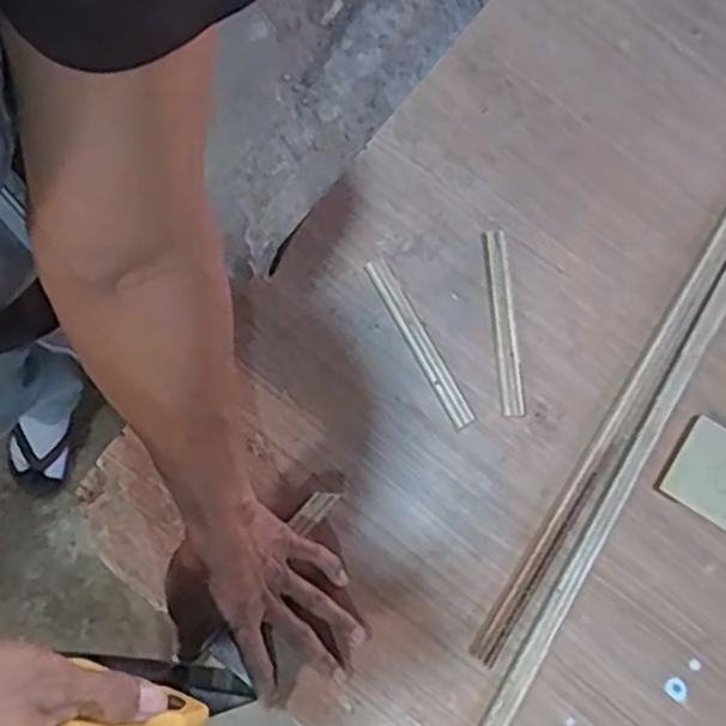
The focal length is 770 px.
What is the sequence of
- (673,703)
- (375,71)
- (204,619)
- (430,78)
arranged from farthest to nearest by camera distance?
(375,71), (430,78), (673,703), (204,619)

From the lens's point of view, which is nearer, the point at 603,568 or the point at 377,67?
the point at 603,568

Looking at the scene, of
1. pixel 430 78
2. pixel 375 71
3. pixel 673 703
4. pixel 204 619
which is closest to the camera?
pixel 204 619

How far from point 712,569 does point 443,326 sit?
28.9 cm

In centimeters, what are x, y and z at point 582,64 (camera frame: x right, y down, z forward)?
(19.4, -26.4, 68.0)

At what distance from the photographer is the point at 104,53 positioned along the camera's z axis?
244mm

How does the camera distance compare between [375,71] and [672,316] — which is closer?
[672,316]

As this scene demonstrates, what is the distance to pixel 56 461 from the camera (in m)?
1.294

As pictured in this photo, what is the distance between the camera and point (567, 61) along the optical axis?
681 mm

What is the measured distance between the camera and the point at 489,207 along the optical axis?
0.655 metres

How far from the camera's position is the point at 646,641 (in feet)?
2.002

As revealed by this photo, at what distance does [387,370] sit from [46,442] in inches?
34.17

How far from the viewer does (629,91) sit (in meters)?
0.680

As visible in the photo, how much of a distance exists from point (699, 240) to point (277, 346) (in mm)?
368

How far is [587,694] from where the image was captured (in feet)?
1.969

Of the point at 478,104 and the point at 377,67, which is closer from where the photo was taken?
the point at 478,104

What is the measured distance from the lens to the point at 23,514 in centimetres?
130.8

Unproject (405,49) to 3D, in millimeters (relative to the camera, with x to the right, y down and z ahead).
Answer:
(79, -582, 1432)

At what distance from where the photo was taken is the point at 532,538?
1.998 feet

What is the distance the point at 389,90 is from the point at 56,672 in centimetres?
127.4

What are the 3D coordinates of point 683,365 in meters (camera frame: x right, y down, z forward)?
(0.265, 0.002, 0.637)

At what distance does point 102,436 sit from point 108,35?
1.173 meters

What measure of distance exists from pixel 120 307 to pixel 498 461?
0.365 metres
